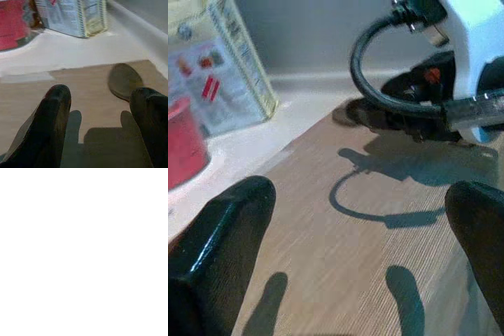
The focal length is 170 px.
- What is the true 3D distance from the dull metal spoon at <122, 81> to the spot at <93, 88>? Roughly is fine. Tell me briefly.
- About 0.04m, straight-line.
- The spot at <114, 7> vs the spot at <142, 126>: is the first one nearer the camera? True or false?
- false
- The dull metal spoon at <122, 81> closer than the spot at <133, 25>? True or false?
- true
- the spot at <97, 45> further than 0.1m from cam
True or false?
- true
